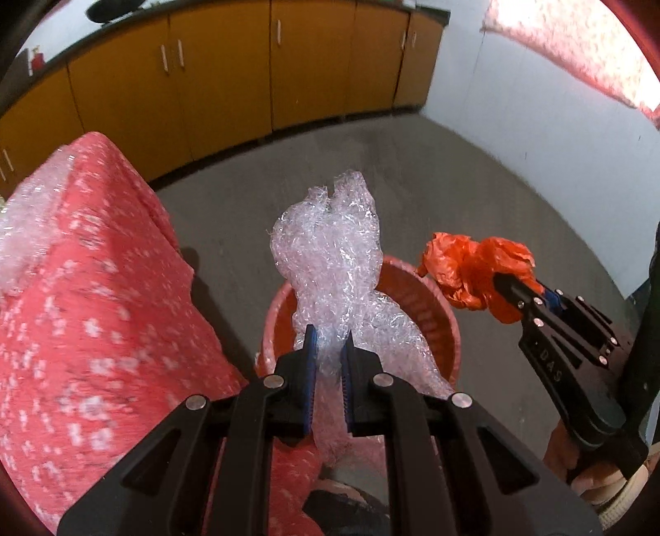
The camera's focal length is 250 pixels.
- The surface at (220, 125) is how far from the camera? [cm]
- About 83.4 centimetres
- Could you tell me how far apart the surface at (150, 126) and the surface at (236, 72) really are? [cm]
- About 37.6 centimetres
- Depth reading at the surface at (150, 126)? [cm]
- About 63.9 centimetres
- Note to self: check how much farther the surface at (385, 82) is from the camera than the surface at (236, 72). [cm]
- About 42.2 centimetres
